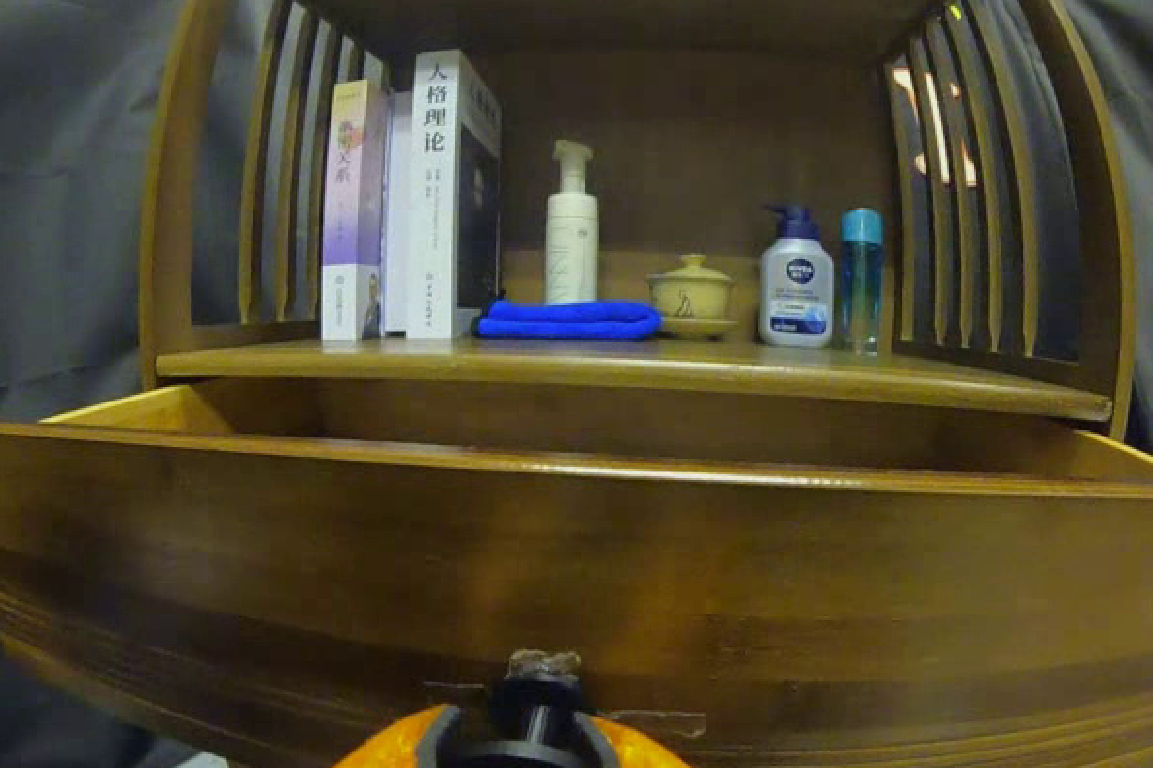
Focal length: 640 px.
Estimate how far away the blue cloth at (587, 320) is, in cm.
48.3
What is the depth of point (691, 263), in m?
0.523
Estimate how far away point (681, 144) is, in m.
0.549
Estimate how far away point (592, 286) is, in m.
0.511
